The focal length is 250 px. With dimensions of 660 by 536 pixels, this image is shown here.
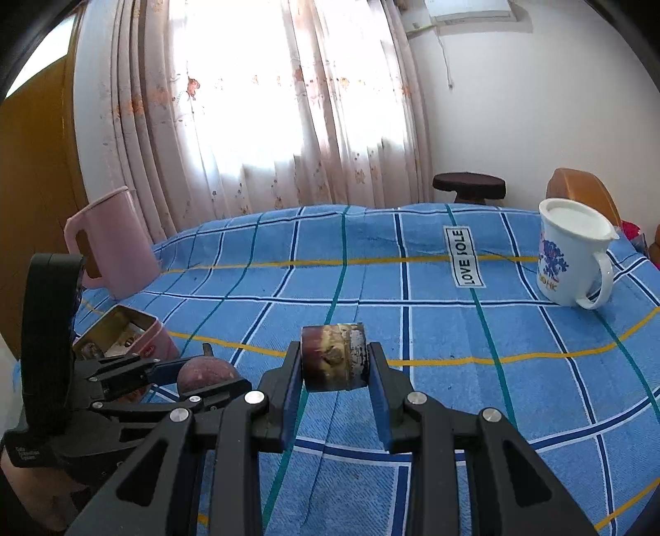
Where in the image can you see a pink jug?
[109, 243]

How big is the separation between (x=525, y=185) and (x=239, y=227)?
2308mm

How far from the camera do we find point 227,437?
5.7 cm

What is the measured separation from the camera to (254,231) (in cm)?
40.9

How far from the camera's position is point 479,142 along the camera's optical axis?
1.731 meters

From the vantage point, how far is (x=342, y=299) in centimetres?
27.7

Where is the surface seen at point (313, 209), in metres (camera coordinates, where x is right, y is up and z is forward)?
(-0.030, 0.118, 0.390)

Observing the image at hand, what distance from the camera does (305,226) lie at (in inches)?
14.80

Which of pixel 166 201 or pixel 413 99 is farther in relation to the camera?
pixel 413 99

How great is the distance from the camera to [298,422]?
0.522 feet

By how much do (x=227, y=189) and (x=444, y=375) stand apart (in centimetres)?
119.3

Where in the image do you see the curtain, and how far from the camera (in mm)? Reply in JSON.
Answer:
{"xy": [268, 103], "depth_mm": 1045}

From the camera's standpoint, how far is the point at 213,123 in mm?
892

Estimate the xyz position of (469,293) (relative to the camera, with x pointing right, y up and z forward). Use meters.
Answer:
(0.149, -0.010, 0.248)

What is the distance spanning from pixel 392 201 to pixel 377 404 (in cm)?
206.7

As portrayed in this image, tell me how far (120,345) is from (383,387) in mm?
366

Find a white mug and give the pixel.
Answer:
(573,258)

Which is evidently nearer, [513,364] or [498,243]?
[513,364]

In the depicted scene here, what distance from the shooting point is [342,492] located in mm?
111

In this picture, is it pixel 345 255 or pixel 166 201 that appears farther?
pixel 166 201
